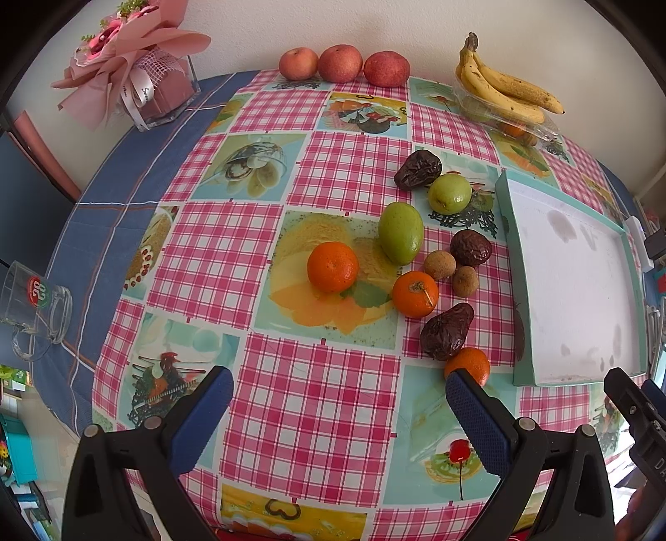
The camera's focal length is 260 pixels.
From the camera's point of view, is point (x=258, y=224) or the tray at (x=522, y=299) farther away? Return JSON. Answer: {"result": "point (x=258, y=224)"}
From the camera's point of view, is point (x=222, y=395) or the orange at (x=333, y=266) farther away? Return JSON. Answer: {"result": "orange at (x=333, y=266)"}
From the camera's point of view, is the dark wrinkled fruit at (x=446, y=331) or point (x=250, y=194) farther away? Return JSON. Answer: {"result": "point (x=250, y=194)"}
